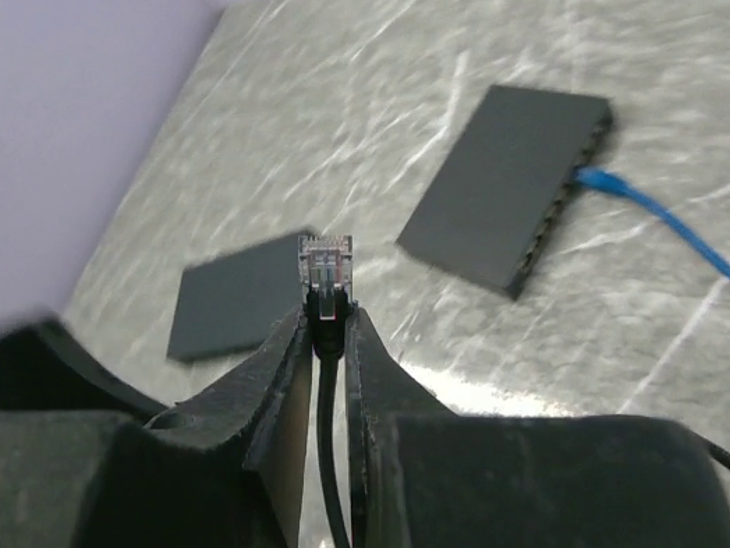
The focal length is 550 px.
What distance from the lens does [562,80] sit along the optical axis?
1.455ft

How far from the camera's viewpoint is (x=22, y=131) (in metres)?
0.677

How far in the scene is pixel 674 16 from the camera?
0.414 meters

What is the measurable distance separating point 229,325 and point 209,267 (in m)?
0.077

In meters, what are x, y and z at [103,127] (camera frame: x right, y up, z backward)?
(-0.373, 0.209, -0.759)

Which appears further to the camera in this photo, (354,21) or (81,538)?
(354,21)

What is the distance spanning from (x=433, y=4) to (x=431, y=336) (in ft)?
1.212

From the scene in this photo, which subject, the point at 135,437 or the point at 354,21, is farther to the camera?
the point at 354,21

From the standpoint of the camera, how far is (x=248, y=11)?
787mm

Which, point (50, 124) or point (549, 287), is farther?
point (50, 124)

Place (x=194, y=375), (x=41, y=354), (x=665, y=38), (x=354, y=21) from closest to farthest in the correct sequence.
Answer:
(x=41, y=354)
(x=665, y=38)
(x=194, y=375)
(x=354, y=21)

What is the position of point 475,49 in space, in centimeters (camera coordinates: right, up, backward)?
(10.4, 21.1, -50.9)

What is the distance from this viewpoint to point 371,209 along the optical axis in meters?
0.491

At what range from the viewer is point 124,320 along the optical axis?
2.021 feet

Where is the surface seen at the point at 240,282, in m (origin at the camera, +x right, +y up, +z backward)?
(-0.115, -0.007, -0.501)

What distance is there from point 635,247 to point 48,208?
70.2 cm

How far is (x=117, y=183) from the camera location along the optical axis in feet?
2.580

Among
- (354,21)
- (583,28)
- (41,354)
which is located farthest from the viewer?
(354,21)

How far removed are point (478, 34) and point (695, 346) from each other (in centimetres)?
34.5

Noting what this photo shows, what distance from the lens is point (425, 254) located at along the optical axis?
1.344ft

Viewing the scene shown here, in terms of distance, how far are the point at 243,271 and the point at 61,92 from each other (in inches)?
16.88

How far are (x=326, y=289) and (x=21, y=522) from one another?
0.109 metres

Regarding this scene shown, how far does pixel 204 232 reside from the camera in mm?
607
